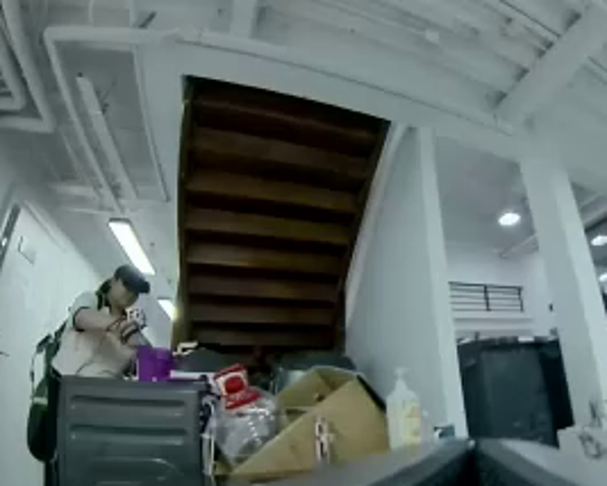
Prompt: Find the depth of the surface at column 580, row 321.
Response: 143 cm

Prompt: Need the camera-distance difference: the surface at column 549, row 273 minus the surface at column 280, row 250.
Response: -107 cm

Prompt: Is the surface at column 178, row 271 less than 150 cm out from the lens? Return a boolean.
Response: false

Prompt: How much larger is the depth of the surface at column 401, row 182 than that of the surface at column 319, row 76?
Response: 38 cm

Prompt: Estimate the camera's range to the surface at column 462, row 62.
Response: 186 cm

